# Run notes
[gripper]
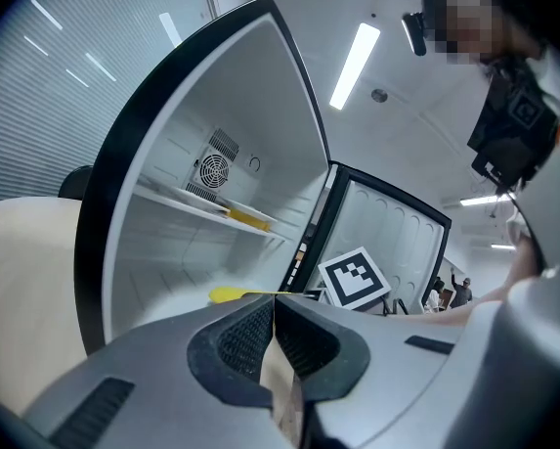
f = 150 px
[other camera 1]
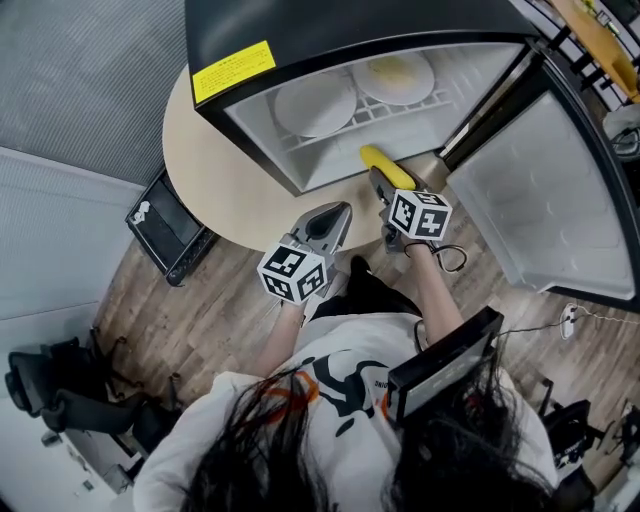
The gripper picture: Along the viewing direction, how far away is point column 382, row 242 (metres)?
0.352 m
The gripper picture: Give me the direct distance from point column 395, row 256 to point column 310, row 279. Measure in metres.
0.240 m
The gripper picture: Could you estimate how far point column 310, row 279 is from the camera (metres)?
0.361 m
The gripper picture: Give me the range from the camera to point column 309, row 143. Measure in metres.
0.308 m
